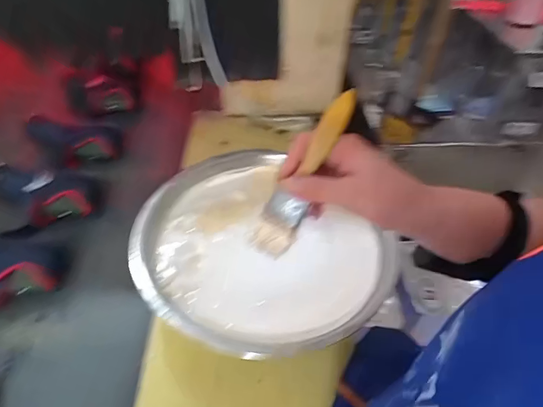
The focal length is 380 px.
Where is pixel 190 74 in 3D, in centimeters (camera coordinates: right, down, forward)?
(-17.2, -27.4, 80.9)

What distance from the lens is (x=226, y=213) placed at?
584mm

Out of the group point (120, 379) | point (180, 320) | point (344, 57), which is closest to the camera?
point (180, 320)

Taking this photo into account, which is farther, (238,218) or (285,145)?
(285,145)

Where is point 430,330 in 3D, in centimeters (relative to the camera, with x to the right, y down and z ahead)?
(39.8, 31.7, 96.4)

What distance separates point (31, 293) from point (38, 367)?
13.1 cm

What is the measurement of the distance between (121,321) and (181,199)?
20.2cm

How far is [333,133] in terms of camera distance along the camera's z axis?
1.108 ft

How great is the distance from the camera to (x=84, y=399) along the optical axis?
502mm

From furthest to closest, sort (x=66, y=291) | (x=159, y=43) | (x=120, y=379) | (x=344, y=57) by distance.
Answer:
(x=159, y=43) → (x=344, y=57) → (x=66, y=291) → (x=120, y=379)

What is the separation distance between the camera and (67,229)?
0.655 m

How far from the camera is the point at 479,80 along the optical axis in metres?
1.023

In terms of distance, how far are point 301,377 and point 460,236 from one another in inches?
9.40

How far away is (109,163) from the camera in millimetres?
812

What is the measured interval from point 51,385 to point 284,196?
0.414 m

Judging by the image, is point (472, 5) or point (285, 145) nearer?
point (285, 145)

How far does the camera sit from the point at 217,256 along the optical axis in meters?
0.522

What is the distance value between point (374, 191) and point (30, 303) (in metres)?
0.539

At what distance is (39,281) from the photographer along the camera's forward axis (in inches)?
22.55

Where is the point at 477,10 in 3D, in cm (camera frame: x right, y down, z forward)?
(51.4, -48.3, 96.0)

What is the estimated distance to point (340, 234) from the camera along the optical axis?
0.503 meters
